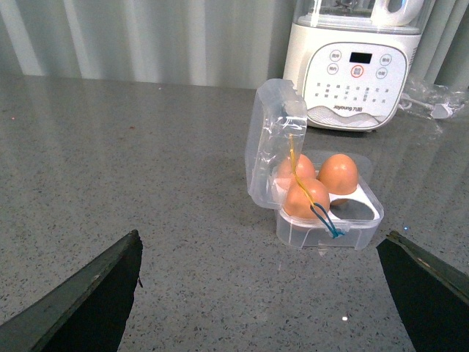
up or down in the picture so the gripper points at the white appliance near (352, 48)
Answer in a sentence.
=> Move the hand up.
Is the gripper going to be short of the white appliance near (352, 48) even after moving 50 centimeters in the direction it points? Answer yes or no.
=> no
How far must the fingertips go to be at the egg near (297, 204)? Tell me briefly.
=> About 16.6 centimeters.
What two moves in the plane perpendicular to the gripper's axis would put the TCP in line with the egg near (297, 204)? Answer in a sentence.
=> You'd move 4.8 centimeters to the right and 8.0 centimeters down.
